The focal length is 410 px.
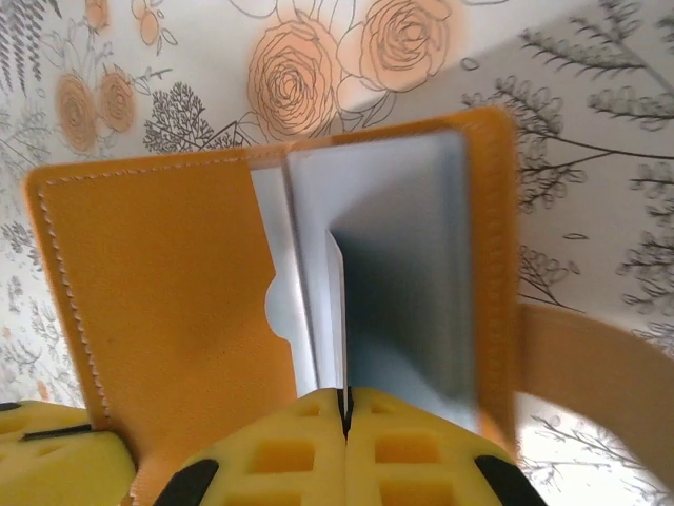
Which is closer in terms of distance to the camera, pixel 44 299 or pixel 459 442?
pixel 459 442

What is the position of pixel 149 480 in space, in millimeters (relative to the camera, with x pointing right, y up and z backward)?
(-53, -62, -112)

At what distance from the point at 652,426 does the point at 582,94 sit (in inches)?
3.21

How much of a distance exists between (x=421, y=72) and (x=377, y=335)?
0.076 metres

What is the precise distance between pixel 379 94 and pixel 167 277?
0.079 metres

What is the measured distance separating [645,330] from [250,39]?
14.5 cm

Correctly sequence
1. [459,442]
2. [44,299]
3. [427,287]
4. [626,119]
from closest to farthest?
1. [459,442]
2. [626,119]
3. [427,287]
4. [44,299]

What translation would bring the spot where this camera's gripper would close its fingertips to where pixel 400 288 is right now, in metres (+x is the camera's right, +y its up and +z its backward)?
(0.016, 0.026, -0.024)

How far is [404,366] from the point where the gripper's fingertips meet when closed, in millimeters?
35

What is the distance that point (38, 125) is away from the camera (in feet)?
0.791

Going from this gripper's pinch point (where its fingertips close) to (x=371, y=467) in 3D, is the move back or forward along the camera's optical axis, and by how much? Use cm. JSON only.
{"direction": "back", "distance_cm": 3.3}

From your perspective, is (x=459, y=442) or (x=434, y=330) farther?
(x=434, y=330)

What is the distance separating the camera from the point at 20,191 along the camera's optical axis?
280 mm

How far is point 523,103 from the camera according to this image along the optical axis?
0.100m

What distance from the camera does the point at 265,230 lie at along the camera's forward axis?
0.430 feet

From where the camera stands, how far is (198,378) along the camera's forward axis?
0.395ft

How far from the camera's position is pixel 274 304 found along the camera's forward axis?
13.5 cm

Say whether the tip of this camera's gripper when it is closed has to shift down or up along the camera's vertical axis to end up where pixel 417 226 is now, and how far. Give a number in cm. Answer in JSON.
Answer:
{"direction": "up", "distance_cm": 4.3}

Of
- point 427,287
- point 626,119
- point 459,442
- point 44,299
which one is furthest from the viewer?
point 44,299

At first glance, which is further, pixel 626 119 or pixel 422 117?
pixel 422 117

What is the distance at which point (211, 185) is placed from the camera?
0.388 feet

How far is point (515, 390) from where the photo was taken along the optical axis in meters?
0.116

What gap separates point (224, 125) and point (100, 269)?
0.079 metres

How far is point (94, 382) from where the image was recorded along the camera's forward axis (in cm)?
10.2

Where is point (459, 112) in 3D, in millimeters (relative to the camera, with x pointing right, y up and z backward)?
(32, 37, -108)

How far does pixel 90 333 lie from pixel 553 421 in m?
0.126

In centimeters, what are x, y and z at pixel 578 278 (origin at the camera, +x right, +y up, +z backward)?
(6.0, -0.7, -10.3)
